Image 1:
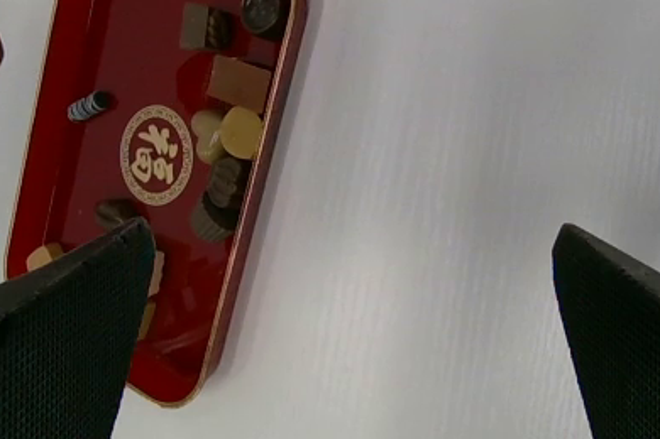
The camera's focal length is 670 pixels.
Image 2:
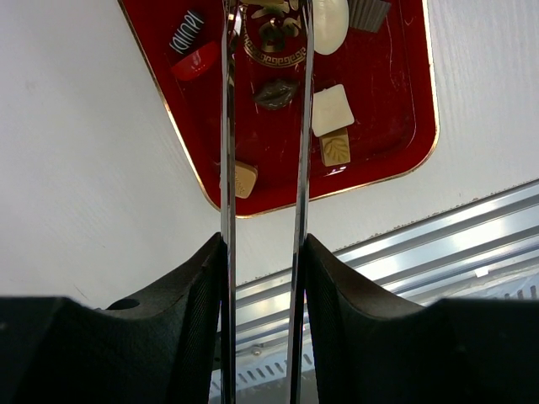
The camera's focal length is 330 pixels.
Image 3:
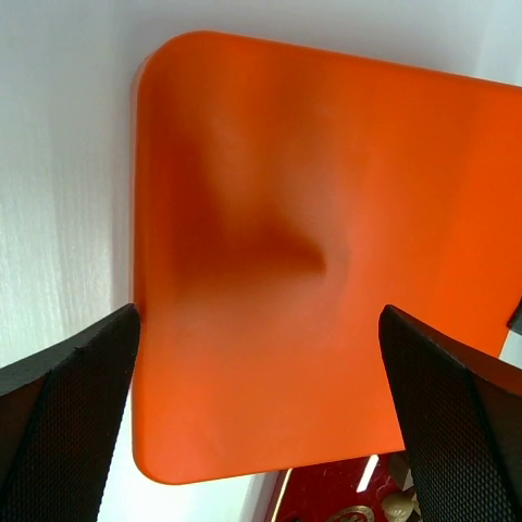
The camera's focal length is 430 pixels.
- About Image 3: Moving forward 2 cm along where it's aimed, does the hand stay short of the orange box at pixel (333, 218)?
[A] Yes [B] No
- A
